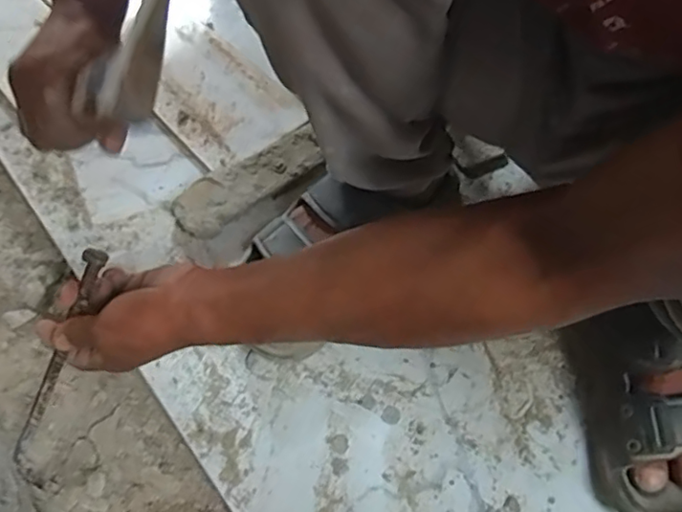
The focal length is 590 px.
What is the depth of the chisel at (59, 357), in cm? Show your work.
Opposite edges: (97, 249), (13, 457)
Physical span ≈ 16.6 cm
Span in the image = sqrt((97 - 13)^2 + (457 - 249)^2) = 224 px
Distance = focal length * physical span / span in the image = 590 * 16.6 / 224 = 43.7 cm
